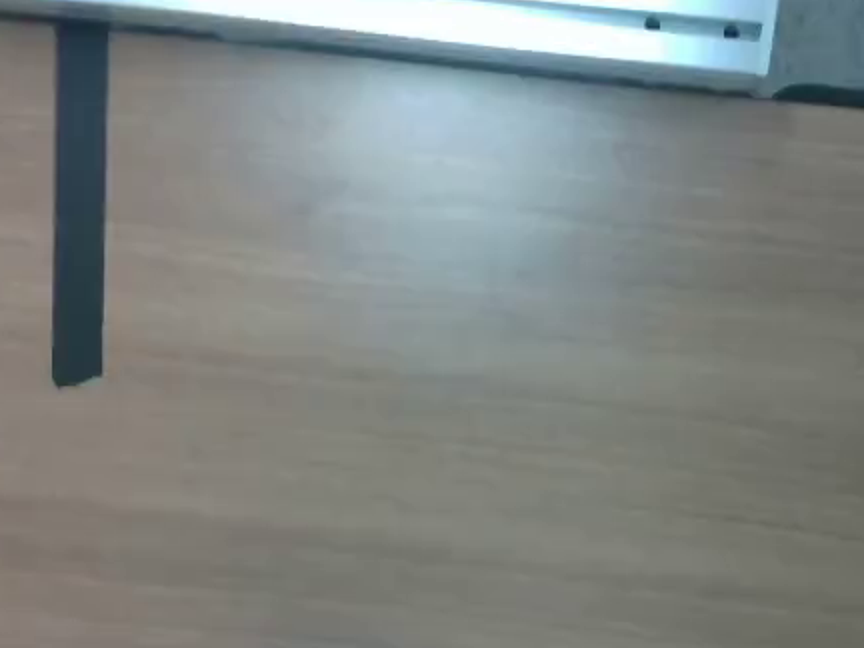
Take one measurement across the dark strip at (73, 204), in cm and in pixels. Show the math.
True size ~ 2.3 cm
Opposite edges: (55, 204), (107, 205)
Size in the image = sqrt((107 - 55)**2 + (205 - 204)**2) = 52 px
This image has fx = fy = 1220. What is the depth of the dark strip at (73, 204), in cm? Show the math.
Distance from the camera = focal length * true size / size in the image = 1220 * 2.3 / 52 = 54.0 cm
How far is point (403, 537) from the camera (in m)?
0.566
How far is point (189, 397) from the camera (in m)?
0.559
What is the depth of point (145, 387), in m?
0.560
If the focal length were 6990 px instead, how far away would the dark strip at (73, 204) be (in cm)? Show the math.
Distance from the camera = focal length * true size / size in the image = 6990 * 2.3 / 52 = 309.2 cm
